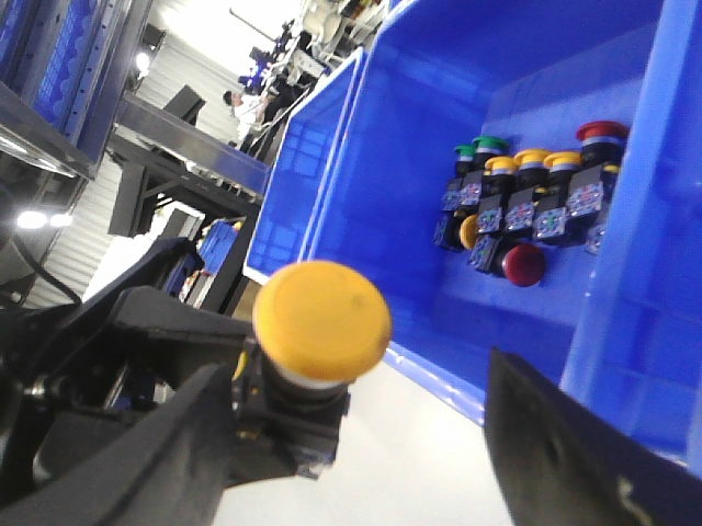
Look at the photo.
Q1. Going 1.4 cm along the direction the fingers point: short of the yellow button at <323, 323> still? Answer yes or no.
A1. Yes

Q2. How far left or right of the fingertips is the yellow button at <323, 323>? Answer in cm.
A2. Left: 1.0 cm

